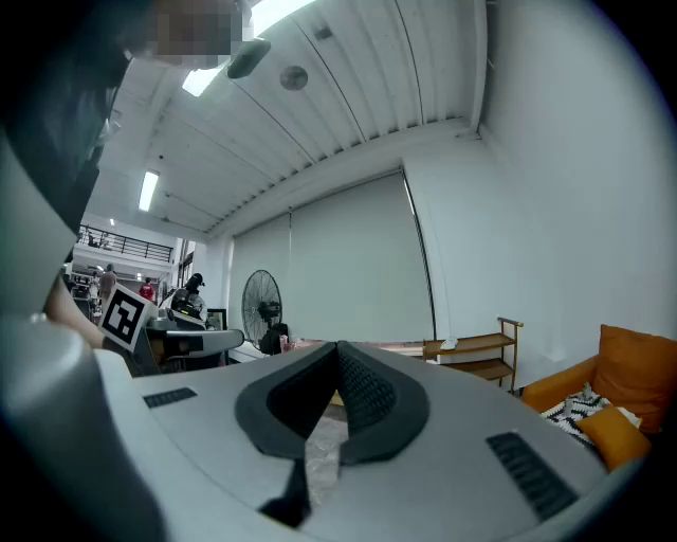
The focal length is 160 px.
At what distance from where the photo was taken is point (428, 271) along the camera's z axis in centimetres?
143.3

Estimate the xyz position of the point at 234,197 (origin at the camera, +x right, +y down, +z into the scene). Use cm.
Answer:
(-187.2, -125.6, 242.2)

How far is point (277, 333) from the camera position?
201.1 centimetres

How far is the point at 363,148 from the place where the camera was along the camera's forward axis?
5.330 ft

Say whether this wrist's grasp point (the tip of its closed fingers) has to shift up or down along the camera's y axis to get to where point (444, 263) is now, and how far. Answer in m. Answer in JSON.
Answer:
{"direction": "up", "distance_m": 0.094}

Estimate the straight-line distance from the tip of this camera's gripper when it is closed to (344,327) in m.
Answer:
1.791

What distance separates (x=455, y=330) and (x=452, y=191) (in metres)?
1.270

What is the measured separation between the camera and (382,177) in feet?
5.877

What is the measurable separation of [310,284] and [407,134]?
2.148m

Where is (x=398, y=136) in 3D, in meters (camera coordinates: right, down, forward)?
(0.665, -1.488, 1.444)

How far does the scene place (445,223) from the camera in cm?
126.4

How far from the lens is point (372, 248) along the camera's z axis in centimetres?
174.5

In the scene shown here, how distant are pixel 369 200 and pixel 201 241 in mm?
4109

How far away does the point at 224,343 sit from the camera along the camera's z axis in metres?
0.174

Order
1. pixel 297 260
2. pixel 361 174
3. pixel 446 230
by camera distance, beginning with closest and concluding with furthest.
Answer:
pixel 446 230 → pixel 361 174 → pixel 297 260

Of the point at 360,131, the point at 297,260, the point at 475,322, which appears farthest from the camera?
the point at 297,260

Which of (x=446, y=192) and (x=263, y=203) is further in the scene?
(x=263, y=203)

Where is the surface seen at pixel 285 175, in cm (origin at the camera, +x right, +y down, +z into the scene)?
(-80.7, -138.1, 212.6)

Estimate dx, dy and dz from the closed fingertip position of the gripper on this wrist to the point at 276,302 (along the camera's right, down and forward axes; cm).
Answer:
(-58.8, 27.4, 133.9)

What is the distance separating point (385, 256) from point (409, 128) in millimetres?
1523

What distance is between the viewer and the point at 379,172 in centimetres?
178.2

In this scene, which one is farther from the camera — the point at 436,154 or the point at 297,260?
the point at 297,260

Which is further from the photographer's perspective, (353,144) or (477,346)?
(353,144)

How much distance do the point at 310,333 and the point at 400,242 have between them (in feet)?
5.122

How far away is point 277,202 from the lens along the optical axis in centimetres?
232.5

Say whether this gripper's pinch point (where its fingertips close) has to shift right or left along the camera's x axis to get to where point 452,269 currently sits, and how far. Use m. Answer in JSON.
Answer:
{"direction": "right", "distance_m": 0.971}

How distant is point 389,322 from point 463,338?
71.2 cm
